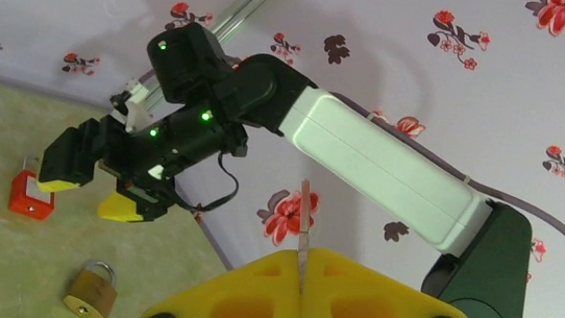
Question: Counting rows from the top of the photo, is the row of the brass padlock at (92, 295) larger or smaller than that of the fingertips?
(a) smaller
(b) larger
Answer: (b)

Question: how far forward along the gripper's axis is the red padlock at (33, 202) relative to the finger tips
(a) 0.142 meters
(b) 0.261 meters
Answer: (b)

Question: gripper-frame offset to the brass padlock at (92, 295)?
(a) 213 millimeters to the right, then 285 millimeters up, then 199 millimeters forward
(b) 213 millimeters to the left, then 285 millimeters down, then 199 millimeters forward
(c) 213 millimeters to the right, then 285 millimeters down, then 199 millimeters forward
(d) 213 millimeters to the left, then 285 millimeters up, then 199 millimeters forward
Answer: (b)

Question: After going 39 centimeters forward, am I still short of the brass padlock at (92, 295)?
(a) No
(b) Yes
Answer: (a)

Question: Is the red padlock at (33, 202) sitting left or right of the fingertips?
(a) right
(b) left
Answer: (b)

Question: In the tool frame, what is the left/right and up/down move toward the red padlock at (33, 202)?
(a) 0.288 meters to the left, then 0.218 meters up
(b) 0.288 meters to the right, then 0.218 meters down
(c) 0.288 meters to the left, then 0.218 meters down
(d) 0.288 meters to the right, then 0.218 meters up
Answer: (c)

